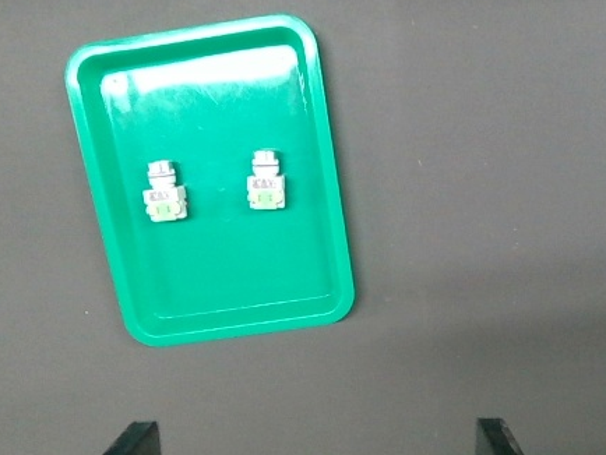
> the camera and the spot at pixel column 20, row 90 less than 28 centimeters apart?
Nope
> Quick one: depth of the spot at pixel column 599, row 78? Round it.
0.56 meters
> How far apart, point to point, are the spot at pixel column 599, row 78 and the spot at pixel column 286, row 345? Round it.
0.46 meters
